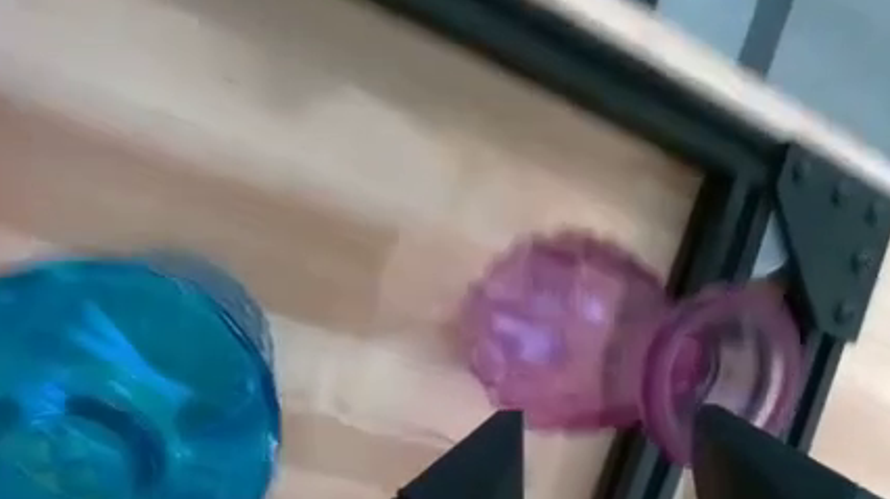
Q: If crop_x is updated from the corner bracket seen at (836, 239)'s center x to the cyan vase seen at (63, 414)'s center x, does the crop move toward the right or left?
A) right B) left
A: B
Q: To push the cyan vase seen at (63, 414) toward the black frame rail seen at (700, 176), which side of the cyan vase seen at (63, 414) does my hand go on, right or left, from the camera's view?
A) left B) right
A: A
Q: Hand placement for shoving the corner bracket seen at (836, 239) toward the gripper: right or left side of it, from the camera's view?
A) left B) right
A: B
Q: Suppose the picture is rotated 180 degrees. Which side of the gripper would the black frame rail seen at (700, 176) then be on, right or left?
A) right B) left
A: B
